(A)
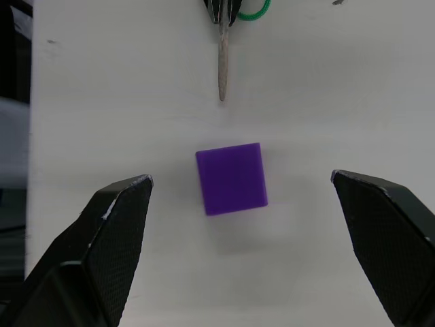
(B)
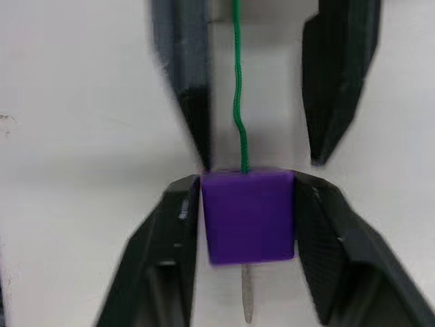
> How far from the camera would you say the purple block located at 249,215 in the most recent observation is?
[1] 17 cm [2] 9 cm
[2] 9 cm
